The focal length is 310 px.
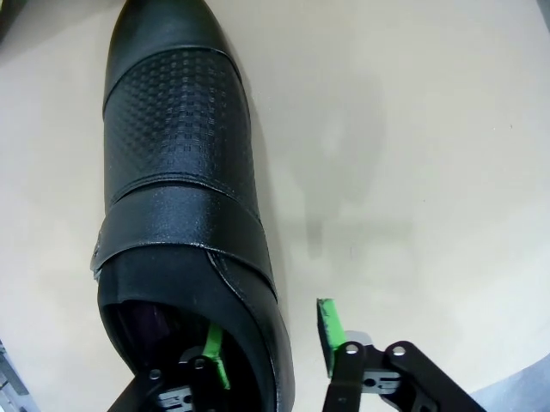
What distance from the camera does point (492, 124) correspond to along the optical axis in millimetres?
144

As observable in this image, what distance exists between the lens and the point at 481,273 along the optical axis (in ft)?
0.54

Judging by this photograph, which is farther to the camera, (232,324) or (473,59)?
(473,59)

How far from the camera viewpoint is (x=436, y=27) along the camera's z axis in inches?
5.50

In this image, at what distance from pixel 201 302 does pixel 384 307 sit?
0.14 m

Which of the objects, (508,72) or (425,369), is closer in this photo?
(425,369)

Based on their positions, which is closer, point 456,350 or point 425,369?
point 425,369

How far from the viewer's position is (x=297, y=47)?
0.539 ft

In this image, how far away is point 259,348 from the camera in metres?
0.10

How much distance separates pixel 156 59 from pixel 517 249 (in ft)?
0.76

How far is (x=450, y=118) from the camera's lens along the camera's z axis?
0.15 metres

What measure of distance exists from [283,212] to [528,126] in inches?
6.53

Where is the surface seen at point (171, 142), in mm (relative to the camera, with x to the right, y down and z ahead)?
(-36, -28, 113)

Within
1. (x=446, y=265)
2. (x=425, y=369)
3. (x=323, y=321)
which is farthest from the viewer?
(x=446, y=265)

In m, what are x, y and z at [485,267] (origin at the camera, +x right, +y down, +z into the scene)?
(0.137, 0.032, 0.162)

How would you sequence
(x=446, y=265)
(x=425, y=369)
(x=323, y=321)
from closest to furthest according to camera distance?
(x=425, y=369) < (x=323, y=321) < (x=446, y=265)

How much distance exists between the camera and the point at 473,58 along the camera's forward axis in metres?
0.14

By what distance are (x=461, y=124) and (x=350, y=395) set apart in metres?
0.15

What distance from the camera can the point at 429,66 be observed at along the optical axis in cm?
14.7

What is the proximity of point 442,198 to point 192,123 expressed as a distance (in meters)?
0.14

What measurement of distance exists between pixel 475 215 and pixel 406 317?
78 mm

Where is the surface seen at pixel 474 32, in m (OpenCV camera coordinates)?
(0.123, -0.109, 0.133)

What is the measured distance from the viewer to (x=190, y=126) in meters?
0.12
